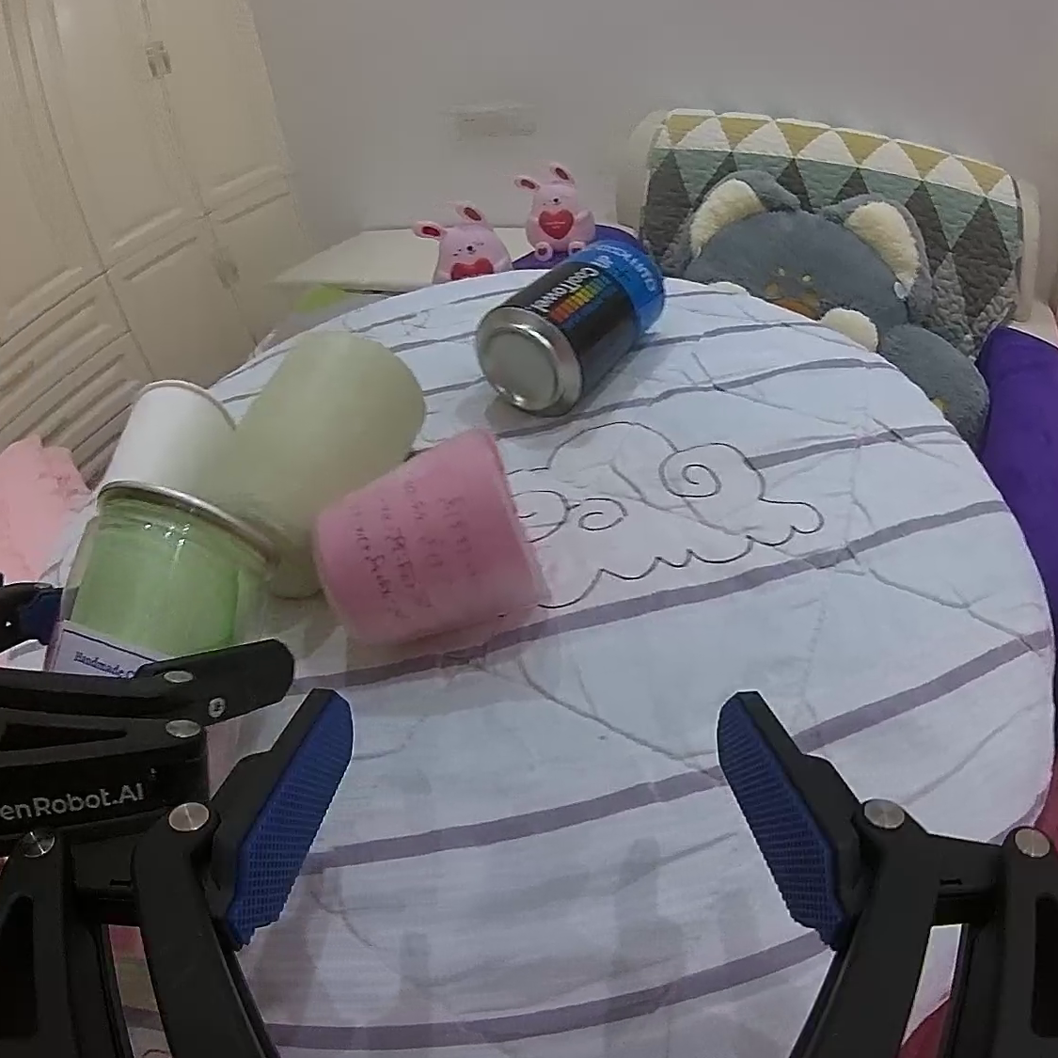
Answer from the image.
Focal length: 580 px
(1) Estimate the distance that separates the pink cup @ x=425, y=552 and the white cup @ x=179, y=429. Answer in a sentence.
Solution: It comes to 18.3 cm.
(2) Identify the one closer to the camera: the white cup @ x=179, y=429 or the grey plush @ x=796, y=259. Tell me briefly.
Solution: The white cup, I think.
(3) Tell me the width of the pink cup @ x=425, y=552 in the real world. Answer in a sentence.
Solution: I'd say 6.8 cm.
